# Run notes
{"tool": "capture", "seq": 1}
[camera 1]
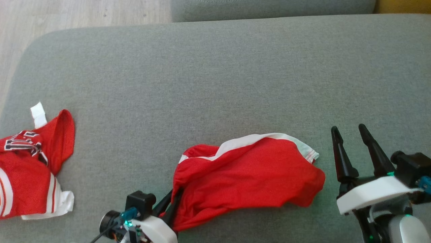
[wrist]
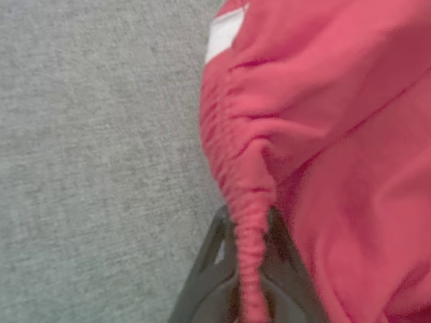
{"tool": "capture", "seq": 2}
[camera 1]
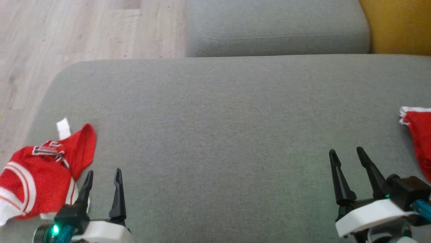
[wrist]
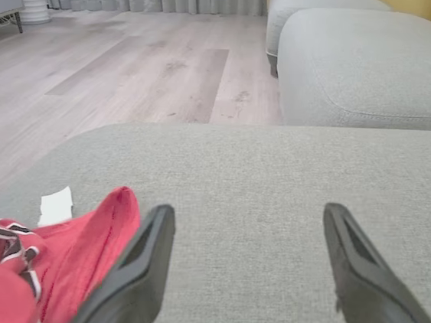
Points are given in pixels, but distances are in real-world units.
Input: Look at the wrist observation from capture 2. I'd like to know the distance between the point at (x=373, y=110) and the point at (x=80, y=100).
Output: approximately 1.312 meters
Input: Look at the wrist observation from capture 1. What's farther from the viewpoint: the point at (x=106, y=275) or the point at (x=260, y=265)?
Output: the point at (x=106, y=275)
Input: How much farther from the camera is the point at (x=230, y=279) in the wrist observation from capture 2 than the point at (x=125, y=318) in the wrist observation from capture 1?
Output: 0.142 meters
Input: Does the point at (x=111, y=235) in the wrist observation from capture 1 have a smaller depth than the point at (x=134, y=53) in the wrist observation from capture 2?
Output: yep
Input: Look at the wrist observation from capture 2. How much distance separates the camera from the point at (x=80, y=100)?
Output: approximately 1.624 meters
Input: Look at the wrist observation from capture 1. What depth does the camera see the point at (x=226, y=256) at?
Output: approximately 0.083 meters
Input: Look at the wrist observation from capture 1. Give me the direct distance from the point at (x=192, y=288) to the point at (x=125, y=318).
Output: approximately 0.034 meters
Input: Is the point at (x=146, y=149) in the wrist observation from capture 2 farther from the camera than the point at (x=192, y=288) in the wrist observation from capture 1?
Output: yep
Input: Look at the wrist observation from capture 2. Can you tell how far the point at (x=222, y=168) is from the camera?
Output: approximately 0.366 meters
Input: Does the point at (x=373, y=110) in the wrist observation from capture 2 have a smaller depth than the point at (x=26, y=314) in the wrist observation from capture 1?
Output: nope
